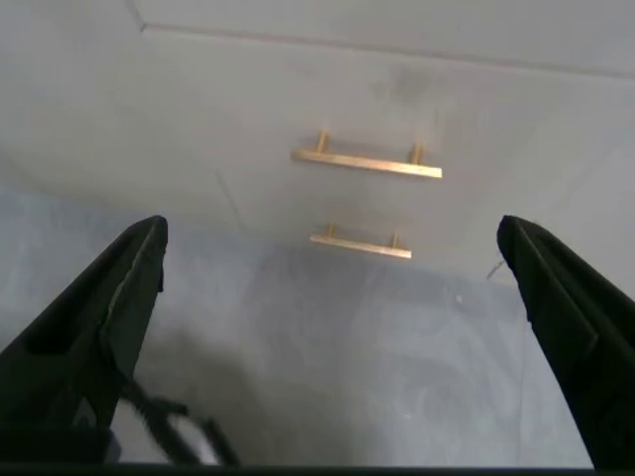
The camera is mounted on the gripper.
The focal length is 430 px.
### how far away is pixel (524, 107) from the camera in this shot
36.6 centimeters.

### Which one is more distant from the lens: pixel (204, 78) or pixel (73, 142)?
Pixel (73, 142).

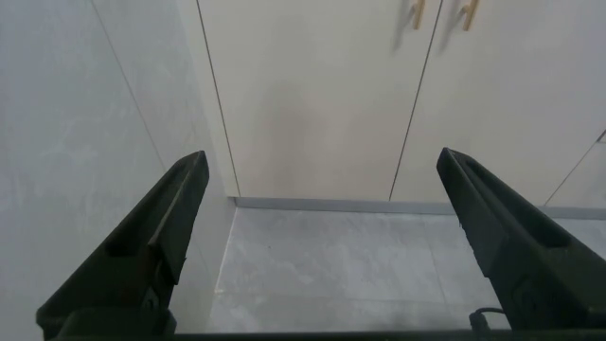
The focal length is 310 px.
### how far away is pixel (133, 163) from the camera in this shot
41.8 centimeters.

### Which one is more distant from the lens: pixel (522, 162) or pixel (106, 222)?
Pixel (522, 162).

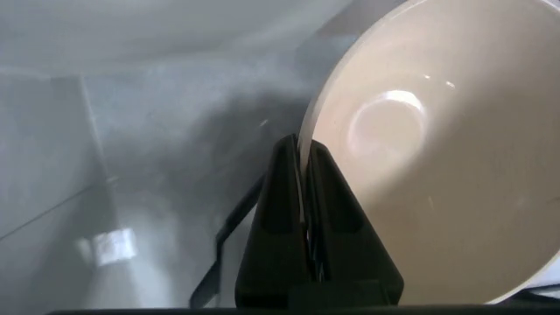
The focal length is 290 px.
### how far away is pixel (122, 177) from the camera in this shot
66.1 centimeters.

### Which one is more distant from the lens: pixel (43, 298) or pixel (252, 119)?
Pixel (252, 119).

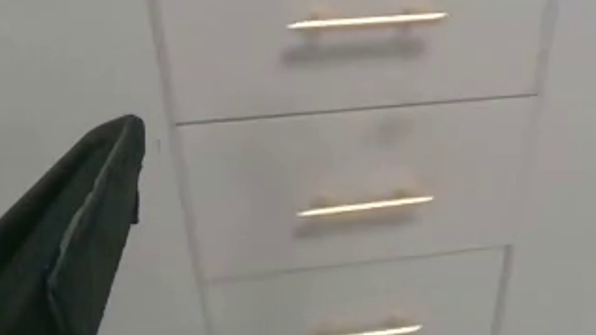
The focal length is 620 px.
### how far away is pixel (591, 95) from the camera in this shot
72.8 centimeters.

### Which one is more distant from the lens: pixel (132, 74) or pixel (436, 221)?
Pixel (436, 221).

